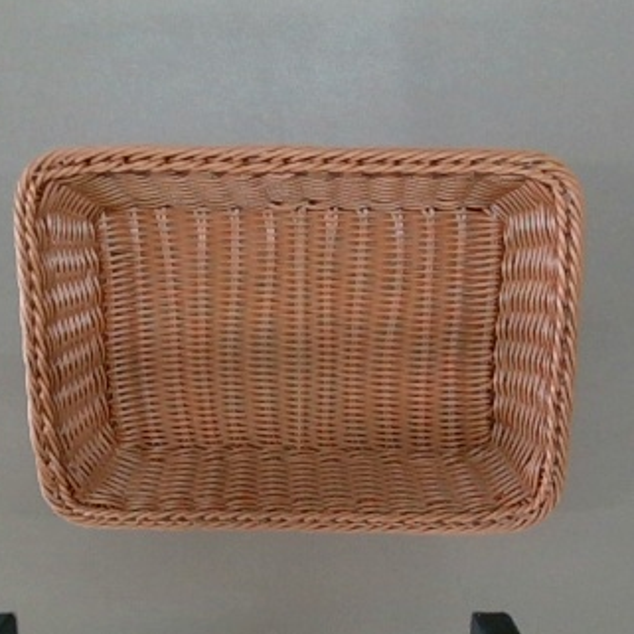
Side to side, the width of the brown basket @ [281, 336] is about 240 millimeters.
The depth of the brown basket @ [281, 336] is 534 millimeters.
